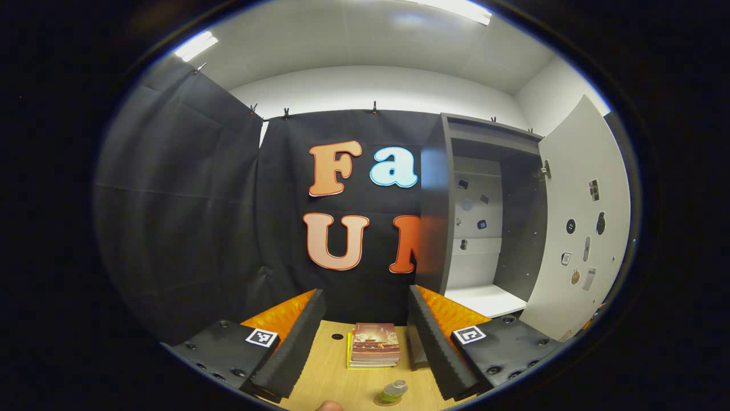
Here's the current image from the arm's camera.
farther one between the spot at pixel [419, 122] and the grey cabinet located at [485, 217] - The spot at pixel [419, 122]
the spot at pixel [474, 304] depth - 454 mm
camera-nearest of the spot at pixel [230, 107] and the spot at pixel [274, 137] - The spot at pixel [230, 107]
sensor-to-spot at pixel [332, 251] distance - 885 mm
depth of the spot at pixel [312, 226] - 905 mm
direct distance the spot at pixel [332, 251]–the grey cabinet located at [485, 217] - 739 mm
